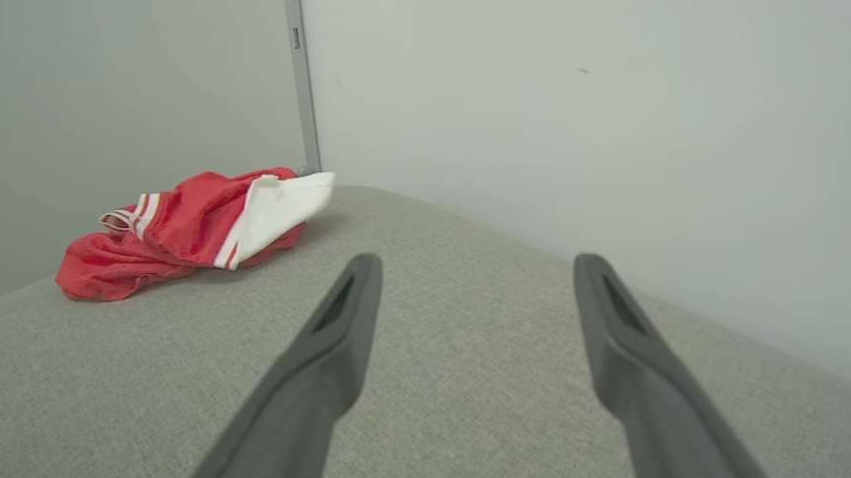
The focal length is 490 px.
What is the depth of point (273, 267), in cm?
45.4
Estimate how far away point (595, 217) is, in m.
0.64
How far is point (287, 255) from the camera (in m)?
0.47
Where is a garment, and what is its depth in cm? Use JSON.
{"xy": [216, 223], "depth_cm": 44.3}
